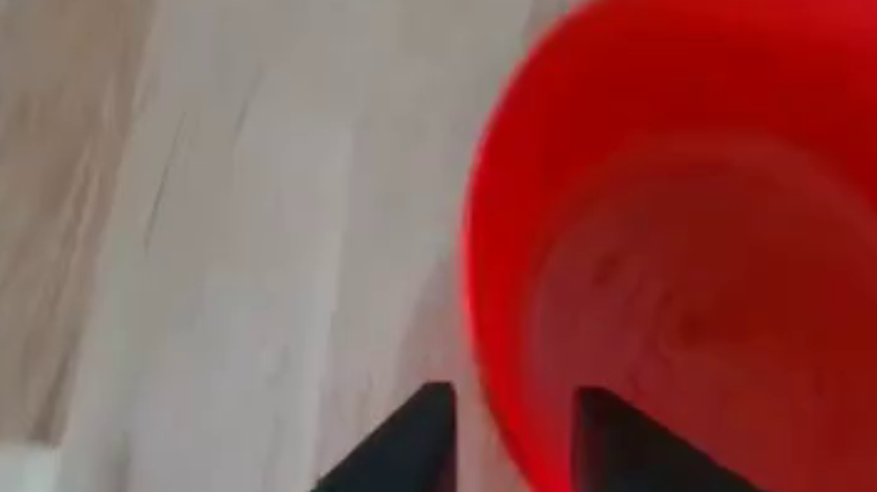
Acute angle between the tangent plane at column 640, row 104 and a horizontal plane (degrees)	61
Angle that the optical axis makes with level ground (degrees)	70
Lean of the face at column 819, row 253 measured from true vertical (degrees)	74
